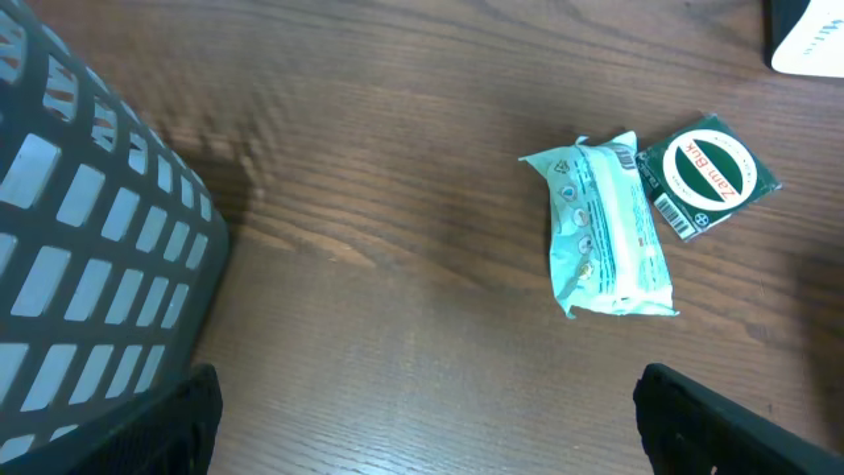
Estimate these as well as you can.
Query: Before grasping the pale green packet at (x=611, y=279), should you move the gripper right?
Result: yep
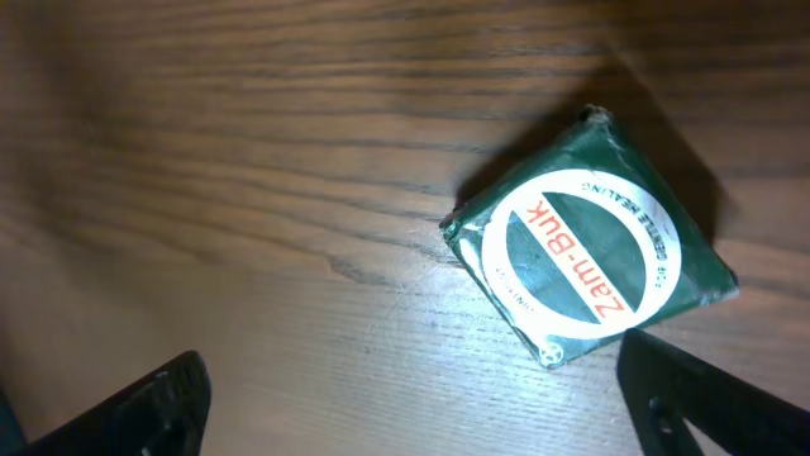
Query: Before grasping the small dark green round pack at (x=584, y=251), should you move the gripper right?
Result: yep
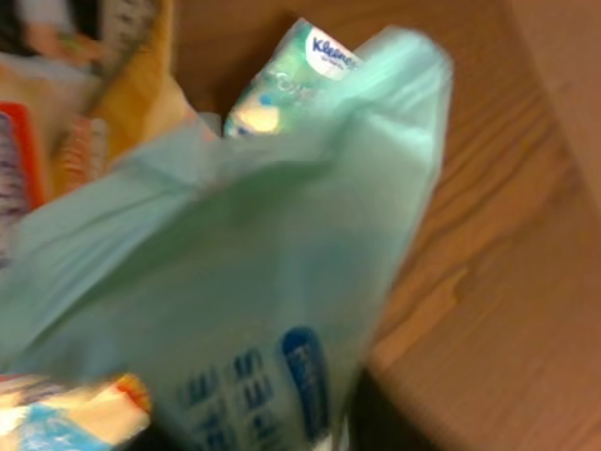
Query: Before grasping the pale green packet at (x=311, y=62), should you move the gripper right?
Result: yep
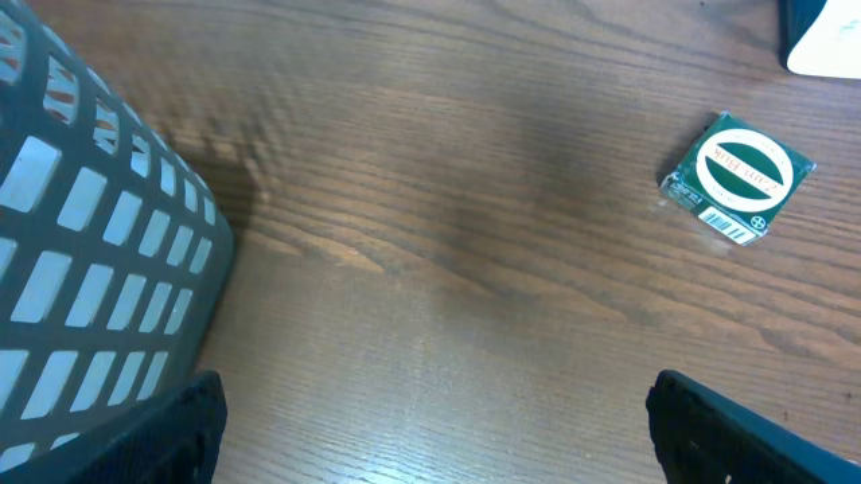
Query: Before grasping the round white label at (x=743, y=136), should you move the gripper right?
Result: yep
